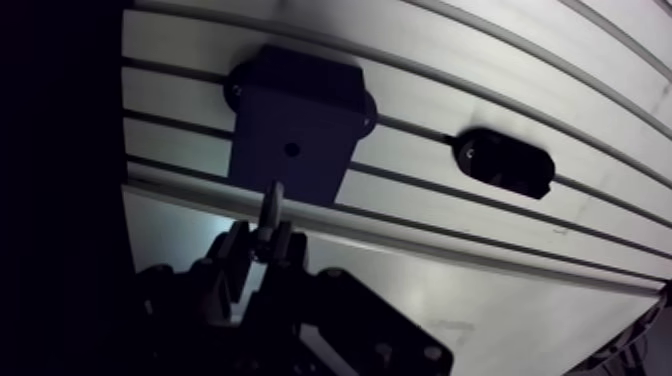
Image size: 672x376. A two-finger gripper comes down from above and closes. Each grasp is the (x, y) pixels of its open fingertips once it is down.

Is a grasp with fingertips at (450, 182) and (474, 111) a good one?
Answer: No

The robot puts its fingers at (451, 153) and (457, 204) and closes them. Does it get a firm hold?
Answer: No

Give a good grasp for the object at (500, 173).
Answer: [[490, 190], [524, 125]]

